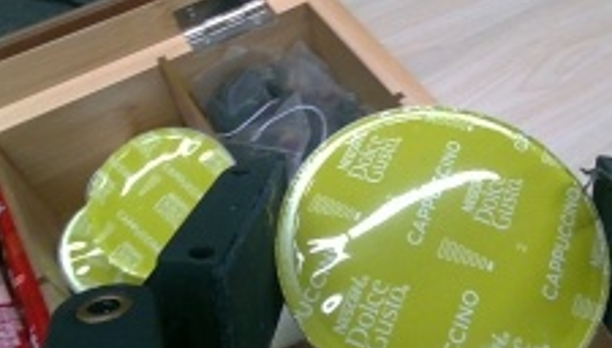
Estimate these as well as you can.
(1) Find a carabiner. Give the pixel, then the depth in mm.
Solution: There isn't a carabiner in this view.
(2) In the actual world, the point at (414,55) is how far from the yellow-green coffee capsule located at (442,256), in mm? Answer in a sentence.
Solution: Between the point at (414,55) and the yellow-green coffee capsule located at (442,256), the distance is 284 millimeters.
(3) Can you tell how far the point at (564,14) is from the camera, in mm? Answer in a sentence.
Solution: The camera is separated from the point at (564,14) by 356 millimeters.
